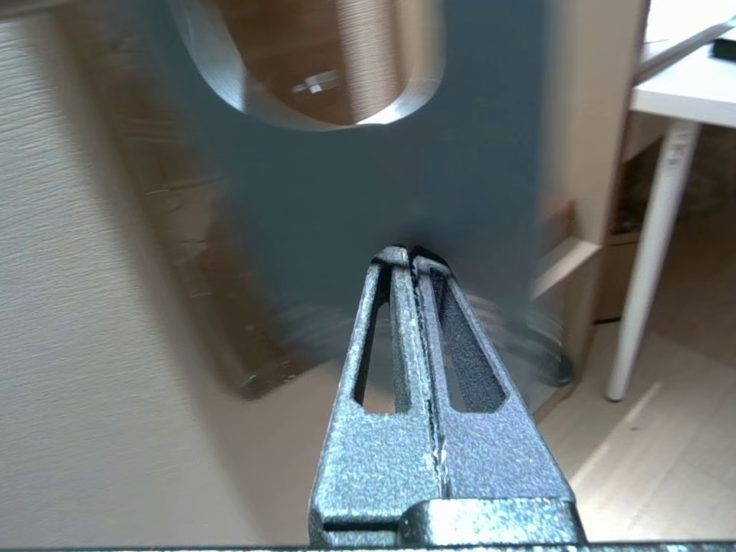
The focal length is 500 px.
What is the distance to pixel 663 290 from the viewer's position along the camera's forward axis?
4.497ft

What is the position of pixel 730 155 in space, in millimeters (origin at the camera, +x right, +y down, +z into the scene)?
(1034, -345, 1439)

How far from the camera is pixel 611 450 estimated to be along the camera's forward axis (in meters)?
1.061

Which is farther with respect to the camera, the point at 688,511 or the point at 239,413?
the point at 688,511

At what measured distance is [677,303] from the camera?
133.7cm

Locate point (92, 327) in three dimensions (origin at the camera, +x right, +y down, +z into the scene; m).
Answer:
(-0.086, 0.016, 0.153)

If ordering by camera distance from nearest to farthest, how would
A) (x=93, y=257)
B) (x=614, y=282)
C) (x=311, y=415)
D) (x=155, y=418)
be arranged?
1. (x=93, y=257)
2. (x=155, y=418)
3. (x=311, y=415)
4. (x=614, y=282)

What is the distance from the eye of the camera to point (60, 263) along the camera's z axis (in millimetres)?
140

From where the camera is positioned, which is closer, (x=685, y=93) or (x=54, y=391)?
(x=54, y=391)

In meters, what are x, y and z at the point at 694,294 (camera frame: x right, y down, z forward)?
(0.882, 0.050, 1.355)

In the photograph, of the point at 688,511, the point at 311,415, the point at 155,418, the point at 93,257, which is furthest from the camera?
the point at 688,511

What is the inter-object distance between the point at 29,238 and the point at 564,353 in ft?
3.789

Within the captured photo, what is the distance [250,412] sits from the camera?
0.688 feet

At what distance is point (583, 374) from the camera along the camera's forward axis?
1.215 m

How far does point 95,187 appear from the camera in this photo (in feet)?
0.442

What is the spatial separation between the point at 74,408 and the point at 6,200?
2.84 inches

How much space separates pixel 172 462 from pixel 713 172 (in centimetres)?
172.6

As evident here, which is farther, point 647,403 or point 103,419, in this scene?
point 647,403

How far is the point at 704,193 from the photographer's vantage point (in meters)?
1.529

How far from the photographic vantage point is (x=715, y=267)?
1.421 m

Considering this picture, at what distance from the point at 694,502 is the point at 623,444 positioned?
0.515 ft

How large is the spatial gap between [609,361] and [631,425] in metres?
0.180

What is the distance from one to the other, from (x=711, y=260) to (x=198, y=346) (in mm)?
1642
